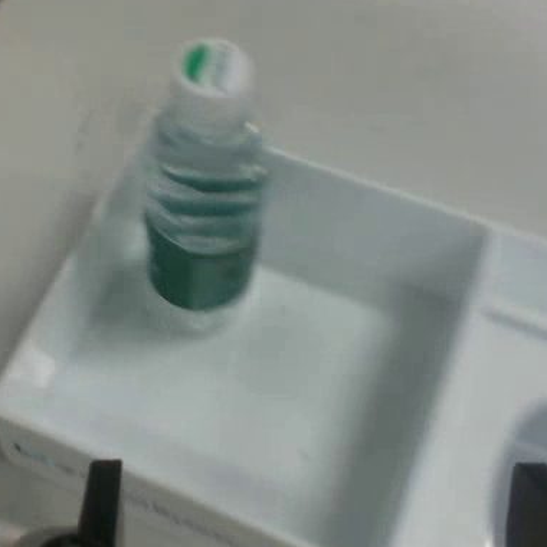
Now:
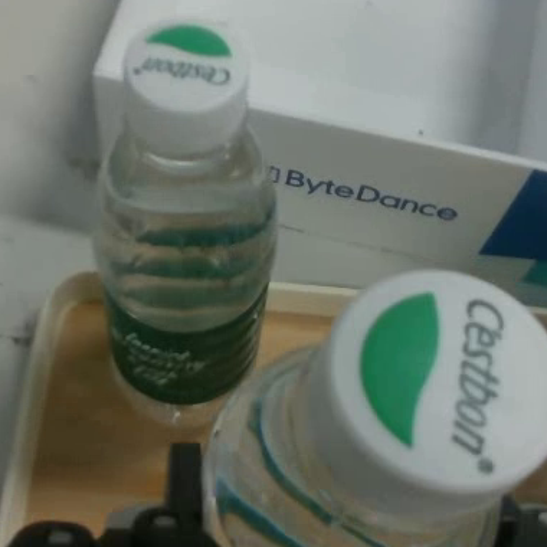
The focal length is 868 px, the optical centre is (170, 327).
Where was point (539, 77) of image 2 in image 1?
[415, 428]
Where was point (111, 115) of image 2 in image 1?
[7, 432]
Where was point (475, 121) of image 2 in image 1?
[357, 450]
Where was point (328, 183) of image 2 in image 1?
[189, 523]
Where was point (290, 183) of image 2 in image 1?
[157, 512]
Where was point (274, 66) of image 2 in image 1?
[187, 364]
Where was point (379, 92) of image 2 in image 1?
[276, 406]
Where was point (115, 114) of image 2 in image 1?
[10, 432]
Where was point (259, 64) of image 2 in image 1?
[175, 359]
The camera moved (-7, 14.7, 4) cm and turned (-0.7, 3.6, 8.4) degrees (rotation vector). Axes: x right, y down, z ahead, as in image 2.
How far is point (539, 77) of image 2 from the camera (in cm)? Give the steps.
Match in image 1: (415, 428)
Lens distortion: too large to triangulate
Depth by eye ~ 41.1 cm
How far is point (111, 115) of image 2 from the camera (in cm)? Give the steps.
Match in image 1: (7, 432)
Lens distortion: small
Corrected for the turn = (7, 432) rotated by (0.7, -3.6, -8.4) degrees = (-33, 450)
Disparity in y = 450 - 115 = 335 px
Pixels from centre = 450 - 327 = 123 px
Depth = (focal length * move down - pixels from centre * move ahead) / disparity = (868 * 14.7 - 123 * 4) / 335 = (12759.6 - 492) / 335 = 12267.6 / 335 = 36.6 cm
